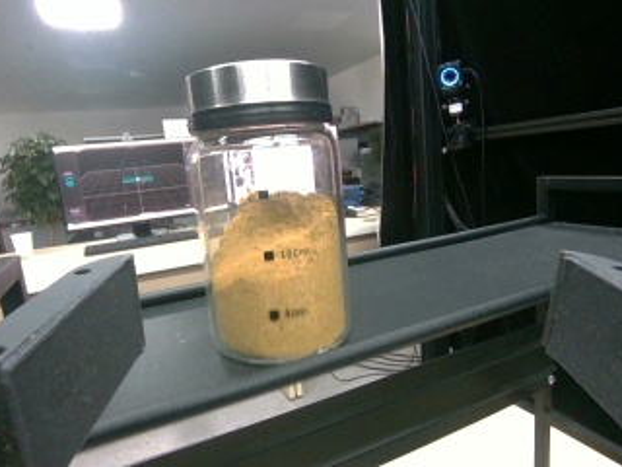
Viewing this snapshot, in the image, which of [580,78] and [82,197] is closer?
[580,78]

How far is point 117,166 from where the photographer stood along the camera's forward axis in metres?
1.737

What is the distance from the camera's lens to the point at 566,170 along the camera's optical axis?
1068 mm

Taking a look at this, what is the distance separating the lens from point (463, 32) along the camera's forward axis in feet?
4.149

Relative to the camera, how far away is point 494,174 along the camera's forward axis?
49.15 inches

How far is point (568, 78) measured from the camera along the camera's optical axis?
3.360 feet

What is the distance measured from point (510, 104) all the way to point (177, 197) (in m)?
1.326

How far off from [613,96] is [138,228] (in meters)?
1.655

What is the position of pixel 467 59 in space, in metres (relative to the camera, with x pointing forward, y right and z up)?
(1.262, 0.468, 0.521)

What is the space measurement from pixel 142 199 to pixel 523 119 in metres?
1.445

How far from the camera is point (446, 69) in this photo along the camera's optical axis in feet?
4.080

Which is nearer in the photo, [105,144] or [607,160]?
[607,160]

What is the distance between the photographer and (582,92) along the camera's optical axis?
39.43 inches

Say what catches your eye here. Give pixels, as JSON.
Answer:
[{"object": "jar", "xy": [273, 213]}]

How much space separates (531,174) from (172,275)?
111.2 centimetres

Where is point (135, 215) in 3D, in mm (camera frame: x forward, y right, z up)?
(1765, -739, 77)

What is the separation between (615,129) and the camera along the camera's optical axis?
0.955m
